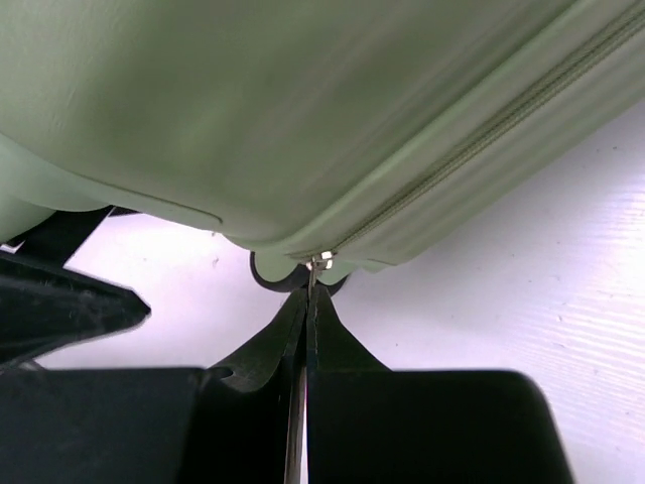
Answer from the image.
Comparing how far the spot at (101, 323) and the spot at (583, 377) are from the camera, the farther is the spot at (583, 377).
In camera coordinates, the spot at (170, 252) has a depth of 409 mm.
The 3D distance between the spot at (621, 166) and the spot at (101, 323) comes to 255 mm.
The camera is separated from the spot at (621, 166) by 212 mm.
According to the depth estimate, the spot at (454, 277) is 251 mm from the camera.
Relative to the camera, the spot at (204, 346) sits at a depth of 362 mm.
